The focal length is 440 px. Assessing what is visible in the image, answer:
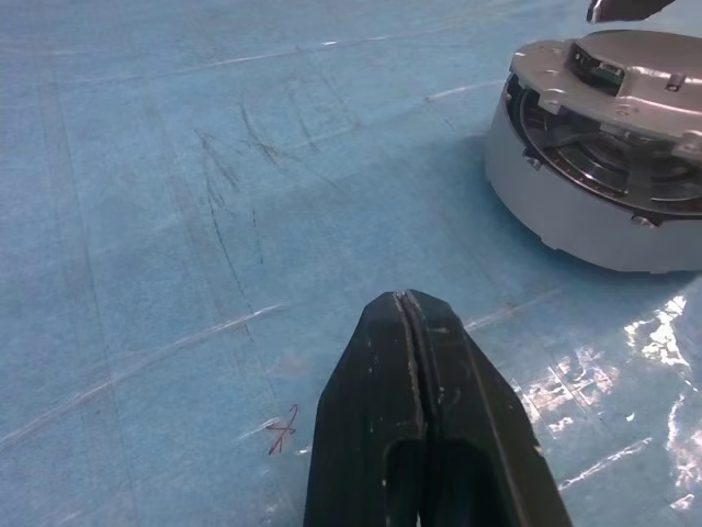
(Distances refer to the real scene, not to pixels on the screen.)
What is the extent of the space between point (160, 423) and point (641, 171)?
153mm

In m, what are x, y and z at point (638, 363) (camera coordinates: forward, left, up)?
(0.132, -0.090, -0.030)

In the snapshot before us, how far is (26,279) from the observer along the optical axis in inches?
5.50

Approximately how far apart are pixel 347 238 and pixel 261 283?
34 mm

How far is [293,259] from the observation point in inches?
5.76

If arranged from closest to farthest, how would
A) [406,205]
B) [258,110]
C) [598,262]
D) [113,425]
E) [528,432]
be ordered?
[528,432]
[113,425]
[598,262]
[406,205]
[258,110]

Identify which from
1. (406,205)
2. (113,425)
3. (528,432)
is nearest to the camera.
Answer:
(528,432)

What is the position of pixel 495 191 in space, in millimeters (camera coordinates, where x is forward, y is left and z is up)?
(168, -57, 30)

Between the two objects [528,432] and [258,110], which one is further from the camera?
[258,110]

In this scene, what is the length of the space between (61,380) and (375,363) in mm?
102

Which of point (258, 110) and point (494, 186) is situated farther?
point (258, 110)

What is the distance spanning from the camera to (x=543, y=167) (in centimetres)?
13.1

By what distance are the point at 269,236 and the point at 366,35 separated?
0.150 metres

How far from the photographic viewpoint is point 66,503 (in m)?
0.104

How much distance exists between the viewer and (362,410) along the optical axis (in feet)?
0.200

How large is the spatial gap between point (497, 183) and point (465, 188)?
0.018 metres

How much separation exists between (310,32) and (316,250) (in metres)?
0.153

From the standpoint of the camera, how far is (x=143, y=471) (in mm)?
108

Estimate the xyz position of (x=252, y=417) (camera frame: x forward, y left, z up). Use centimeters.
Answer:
(11.6, 2.6, -4.1)

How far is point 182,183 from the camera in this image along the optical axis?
165mm

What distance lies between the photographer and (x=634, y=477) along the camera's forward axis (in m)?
0.113

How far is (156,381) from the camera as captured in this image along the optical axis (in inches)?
4.75

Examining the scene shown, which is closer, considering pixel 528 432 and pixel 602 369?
pixel 528 432
